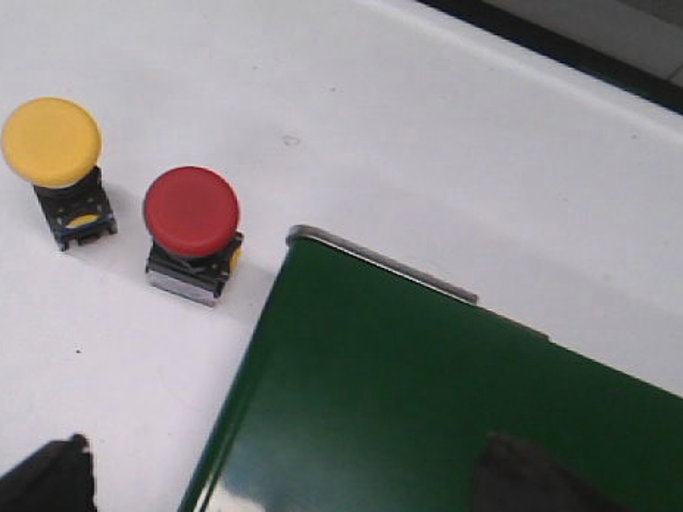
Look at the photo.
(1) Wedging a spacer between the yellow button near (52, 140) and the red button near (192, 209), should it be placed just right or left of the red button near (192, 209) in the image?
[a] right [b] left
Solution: [b]
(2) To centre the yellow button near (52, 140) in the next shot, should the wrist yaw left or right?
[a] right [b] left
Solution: [b]
